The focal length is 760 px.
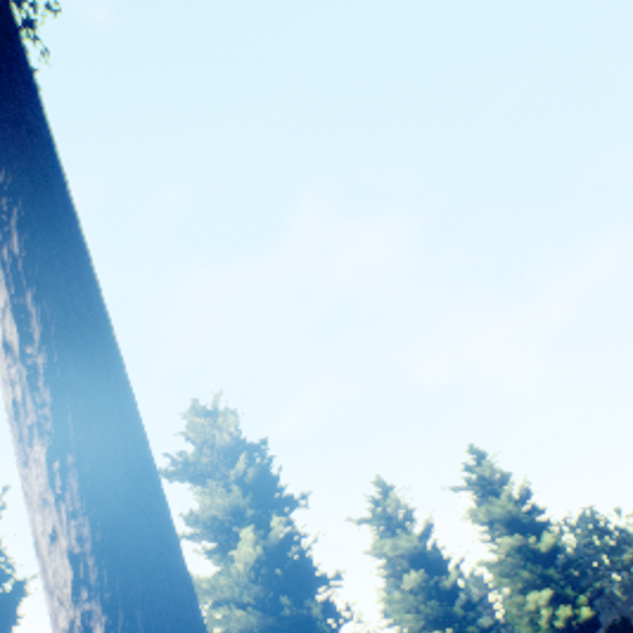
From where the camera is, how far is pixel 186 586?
110 inches

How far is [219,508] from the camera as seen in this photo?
22.1 m

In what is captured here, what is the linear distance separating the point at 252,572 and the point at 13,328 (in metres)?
19.9

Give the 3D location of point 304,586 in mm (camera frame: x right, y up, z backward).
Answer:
(-437, -8039, -21926)

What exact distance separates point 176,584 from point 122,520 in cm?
32

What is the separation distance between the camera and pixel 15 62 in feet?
12.7

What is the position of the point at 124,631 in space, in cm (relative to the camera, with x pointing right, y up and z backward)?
(-68, -112, -249)

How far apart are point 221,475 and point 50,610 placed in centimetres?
2140

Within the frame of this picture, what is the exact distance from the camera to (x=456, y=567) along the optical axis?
2696cm

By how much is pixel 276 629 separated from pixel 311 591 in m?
1.89

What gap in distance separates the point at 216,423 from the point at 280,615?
6430 mm

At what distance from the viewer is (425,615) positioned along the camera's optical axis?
26.0 m

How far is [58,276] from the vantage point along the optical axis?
3.21 metres

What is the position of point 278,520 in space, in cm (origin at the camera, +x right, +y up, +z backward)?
(-117, -584, -2116)

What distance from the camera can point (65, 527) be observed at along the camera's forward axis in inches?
104

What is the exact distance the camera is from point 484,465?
3439 centimetres

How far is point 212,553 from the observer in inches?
852
